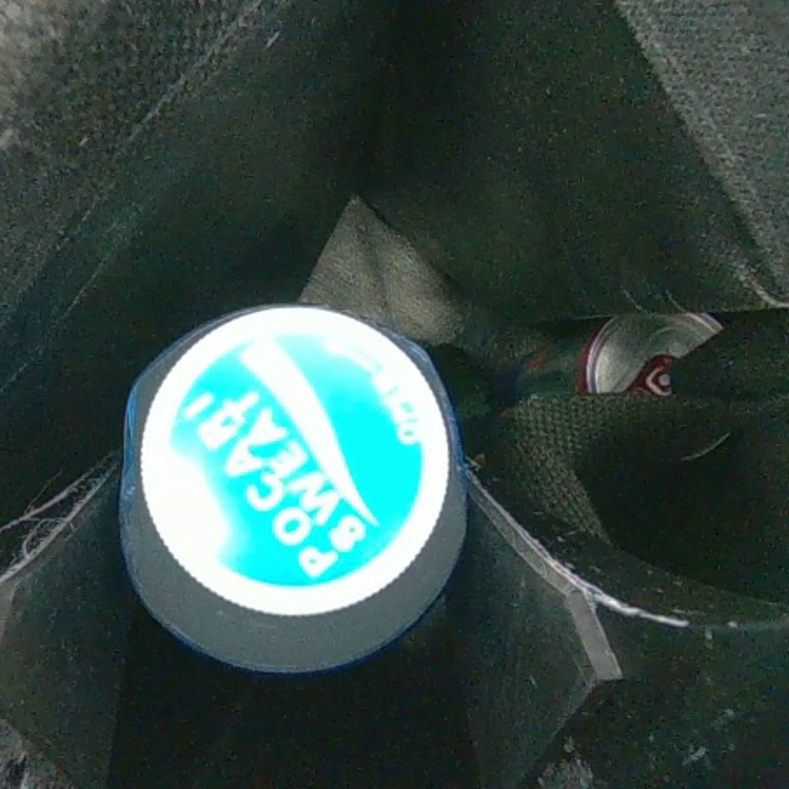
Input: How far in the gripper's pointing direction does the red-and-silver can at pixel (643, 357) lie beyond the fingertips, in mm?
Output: roughly 60 millimetres
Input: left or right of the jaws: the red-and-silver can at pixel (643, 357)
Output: right
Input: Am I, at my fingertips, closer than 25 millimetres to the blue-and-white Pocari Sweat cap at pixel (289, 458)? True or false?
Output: false
